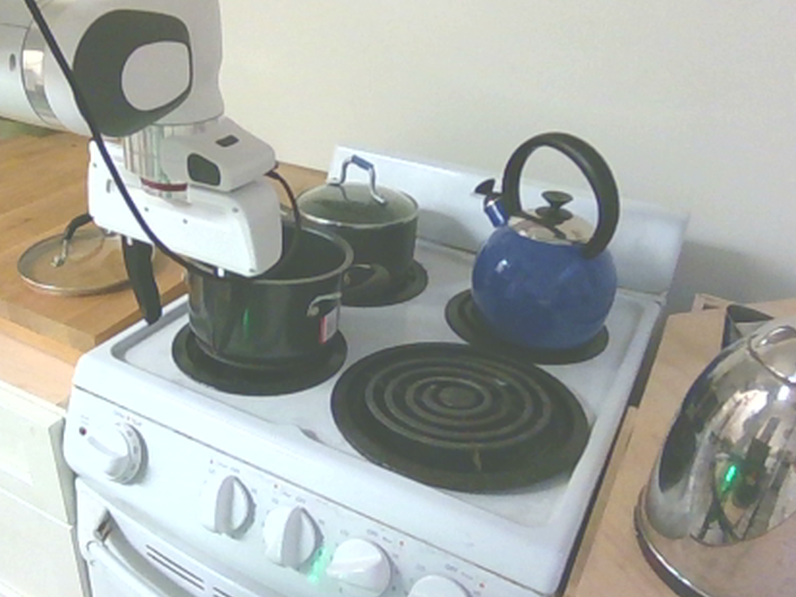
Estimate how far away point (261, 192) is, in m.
0.624
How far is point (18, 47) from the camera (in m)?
0.511
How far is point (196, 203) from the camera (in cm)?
64.1
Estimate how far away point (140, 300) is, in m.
0.744
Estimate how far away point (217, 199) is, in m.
0.609
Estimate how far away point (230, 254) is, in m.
0.637
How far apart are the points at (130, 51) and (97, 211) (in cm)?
24.4
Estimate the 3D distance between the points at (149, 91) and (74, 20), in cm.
6.5
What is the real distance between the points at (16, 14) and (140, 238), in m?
0.231
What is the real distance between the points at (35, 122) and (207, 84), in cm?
13.7
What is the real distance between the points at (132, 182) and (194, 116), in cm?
10.3
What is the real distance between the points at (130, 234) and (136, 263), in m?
0.034
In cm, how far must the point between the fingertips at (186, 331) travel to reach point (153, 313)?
4.1
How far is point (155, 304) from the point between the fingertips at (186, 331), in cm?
4.3
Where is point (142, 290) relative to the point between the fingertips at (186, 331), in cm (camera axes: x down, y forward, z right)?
-3.9, -0.5, -4.2
